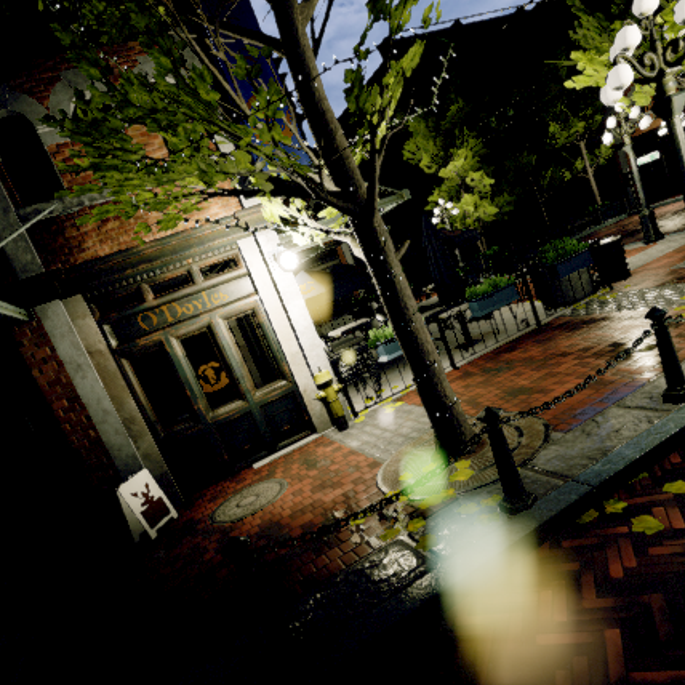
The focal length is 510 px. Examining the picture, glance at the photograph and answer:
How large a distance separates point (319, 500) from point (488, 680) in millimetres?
3135

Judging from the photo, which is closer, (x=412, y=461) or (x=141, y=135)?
(x=412, y=461)

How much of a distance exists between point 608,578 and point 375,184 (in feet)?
10.9

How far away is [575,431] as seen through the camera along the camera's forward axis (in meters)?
4.69

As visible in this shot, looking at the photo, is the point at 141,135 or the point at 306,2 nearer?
the point at 306,2

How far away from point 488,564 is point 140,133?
6.93 m

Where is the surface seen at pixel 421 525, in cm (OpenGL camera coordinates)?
(65, -150, -402)

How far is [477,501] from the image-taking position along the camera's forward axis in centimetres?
413

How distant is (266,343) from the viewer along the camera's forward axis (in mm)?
8045

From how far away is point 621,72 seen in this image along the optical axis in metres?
5.27

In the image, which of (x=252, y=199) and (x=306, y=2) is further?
(x=252, y=199)

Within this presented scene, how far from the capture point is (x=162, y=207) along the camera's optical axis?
15.9 feet

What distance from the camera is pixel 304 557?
439 centimetres

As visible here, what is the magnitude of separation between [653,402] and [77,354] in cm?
670

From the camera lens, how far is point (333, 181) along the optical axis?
506 centimetres

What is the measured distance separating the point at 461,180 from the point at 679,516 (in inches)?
824

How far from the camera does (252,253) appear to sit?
25.5 ft

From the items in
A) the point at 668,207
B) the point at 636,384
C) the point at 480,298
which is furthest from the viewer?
the point at 668,207

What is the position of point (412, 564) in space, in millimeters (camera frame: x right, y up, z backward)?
(517, -1643, -3636)

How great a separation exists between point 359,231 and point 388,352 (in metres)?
3.29

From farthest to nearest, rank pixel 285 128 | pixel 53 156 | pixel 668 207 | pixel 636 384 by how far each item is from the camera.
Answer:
1. pixel 668 207
2. pixel 285 128
3. pixel 53 156
4. pixel 636 384

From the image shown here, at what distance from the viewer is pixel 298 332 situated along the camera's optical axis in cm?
782

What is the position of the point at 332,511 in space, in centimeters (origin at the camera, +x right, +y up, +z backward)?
(-10, -174, -512)
